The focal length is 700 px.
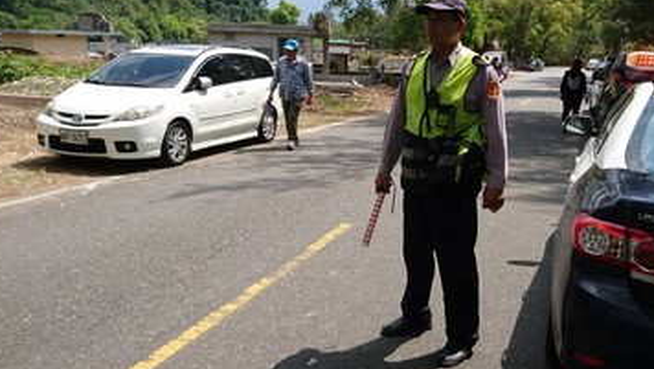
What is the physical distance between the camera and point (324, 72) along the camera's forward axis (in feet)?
122

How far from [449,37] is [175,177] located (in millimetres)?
5900

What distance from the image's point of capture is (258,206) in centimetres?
717

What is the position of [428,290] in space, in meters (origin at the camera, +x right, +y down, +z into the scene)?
(0.58, 0.61, 3.99)

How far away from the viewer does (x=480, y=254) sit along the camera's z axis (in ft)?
18.5

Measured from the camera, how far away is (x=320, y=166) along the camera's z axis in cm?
969

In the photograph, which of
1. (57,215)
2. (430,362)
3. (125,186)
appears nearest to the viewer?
(430,362)

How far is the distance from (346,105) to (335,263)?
15.7 metres

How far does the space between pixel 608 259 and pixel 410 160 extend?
122cm

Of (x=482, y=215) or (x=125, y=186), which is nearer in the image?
(x=482, y=215)

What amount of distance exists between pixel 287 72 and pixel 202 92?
1.36 meters

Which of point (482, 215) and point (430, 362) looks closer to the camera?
point (430, 362)

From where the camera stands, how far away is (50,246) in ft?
18.8

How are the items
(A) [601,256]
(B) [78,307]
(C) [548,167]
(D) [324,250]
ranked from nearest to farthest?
1. (A) [601,256]
2. (B) [78,307]
3. (D) [324,250]
4. (C) [548,167]

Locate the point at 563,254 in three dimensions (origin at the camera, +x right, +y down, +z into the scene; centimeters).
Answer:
(104, 31, 303)

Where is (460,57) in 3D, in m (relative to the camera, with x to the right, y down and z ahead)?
(0.68, -0.65, 3.52)

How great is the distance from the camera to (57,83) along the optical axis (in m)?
18.8

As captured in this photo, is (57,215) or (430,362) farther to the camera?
(57,215)

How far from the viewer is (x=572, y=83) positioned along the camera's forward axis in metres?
14.2

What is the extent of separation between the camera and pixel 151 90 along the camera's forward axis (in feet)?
31.5

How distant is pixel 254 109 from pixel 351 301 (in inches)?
289

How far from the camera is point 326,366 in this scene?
3670 mm

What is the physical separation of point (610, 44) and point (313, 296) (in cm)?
5838
